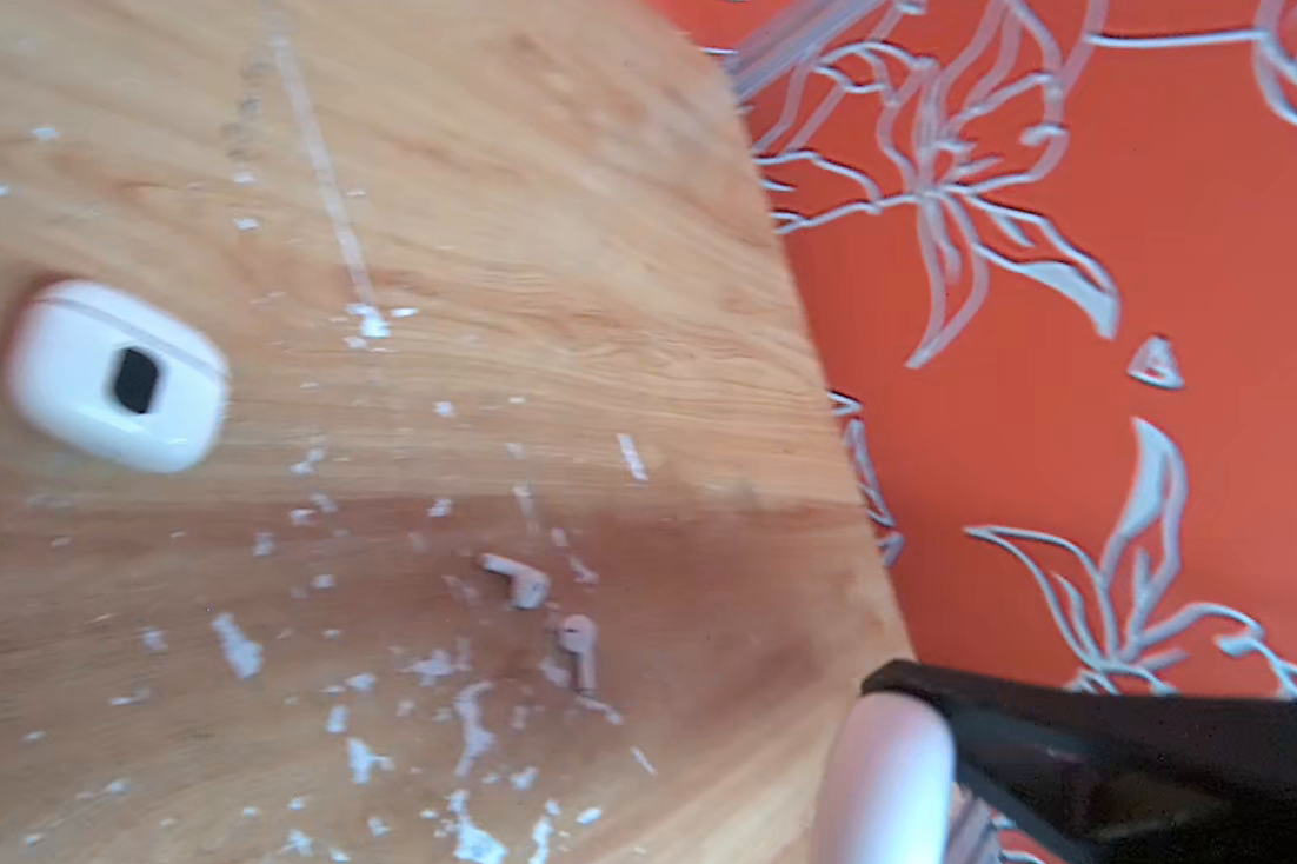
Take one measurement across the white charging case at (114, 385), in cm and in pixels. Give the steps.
Real size ~ 4.4 cm
Edge pixels: (89, 452), (146, 302)
Apparent size = sqrt((146 - 89)**2 + (452 - 302)**2) = 160 px
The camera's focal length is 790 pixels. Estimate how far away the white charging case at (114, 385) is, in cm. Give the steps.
Distance = focal length * real size / apparent size = 790 * 4.4 / 160 = 21.7 cm
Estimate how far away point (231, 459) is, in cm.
26.3
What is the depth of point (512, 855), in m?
0.301
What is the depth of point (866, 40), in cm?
82.0
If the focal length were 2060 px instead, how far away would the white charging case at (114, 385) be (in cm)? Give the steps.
Distance = focal length * real size / apparent size = 2060 * 4.4 / 160 = 56.6 cm
